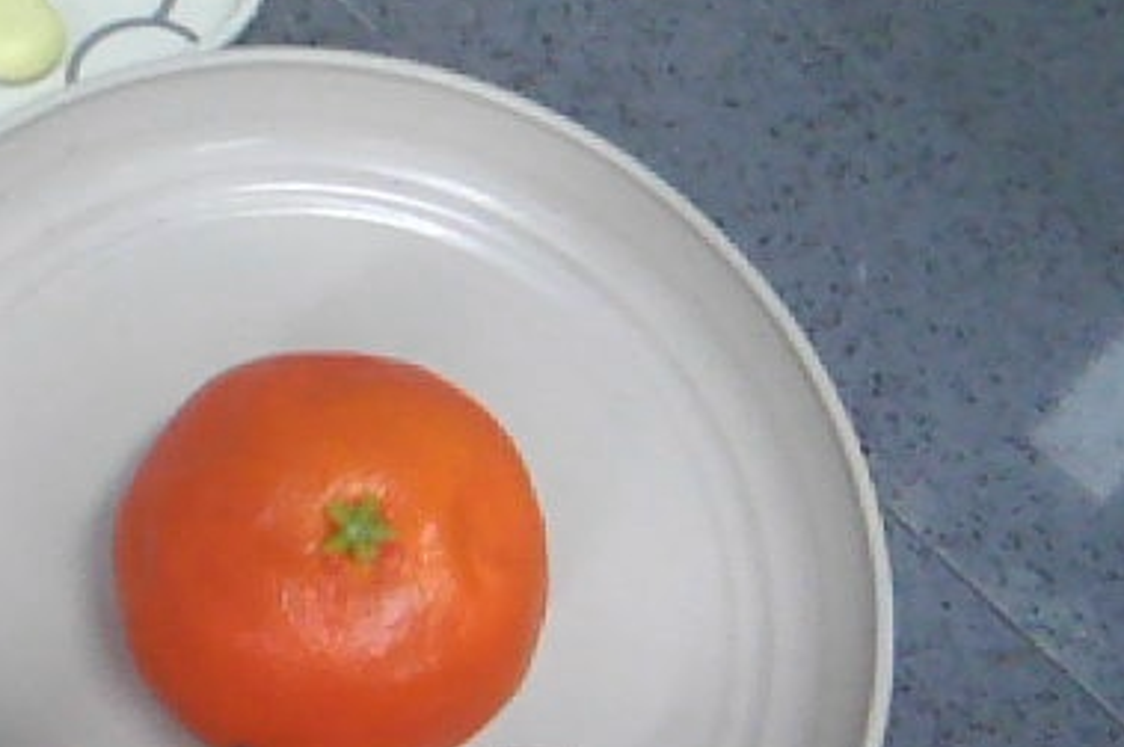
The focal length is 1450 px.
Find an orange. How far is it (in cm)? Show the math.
Pixel: (327, 532)
Endpoints: (117, 563), (544, 563)
Size in the image = 544 − 117 = 427 px
Actual size ≈ 6.7 cm
Depth = focal length × actual size ÷ size in the image = 1450 × 6.7 ÷ 427 = 22.8 cm
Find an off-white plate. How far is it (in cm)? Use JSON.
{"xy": [182, 220], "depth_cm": 28.4}
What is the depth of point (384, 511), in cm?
21.6
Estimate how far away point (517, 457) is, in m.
0.234
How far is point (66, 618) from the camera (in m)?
0.260
